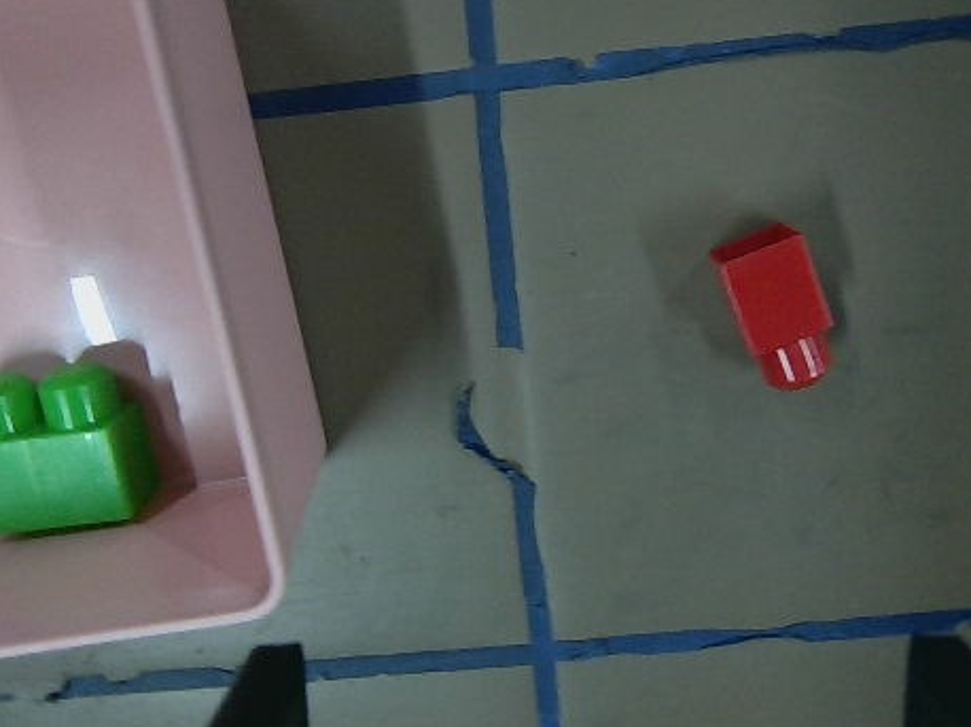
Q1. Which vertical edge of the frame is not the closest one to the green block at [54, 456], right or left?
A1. right

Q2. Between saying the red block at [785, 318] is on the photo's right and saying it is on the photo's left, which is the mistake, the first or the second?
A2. the second

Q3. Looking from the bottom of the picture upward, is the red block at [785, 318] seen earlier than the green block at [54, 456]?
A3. no

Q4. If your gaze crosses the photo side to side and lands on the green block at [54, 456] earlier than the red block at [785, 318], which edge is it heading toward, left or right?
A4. right

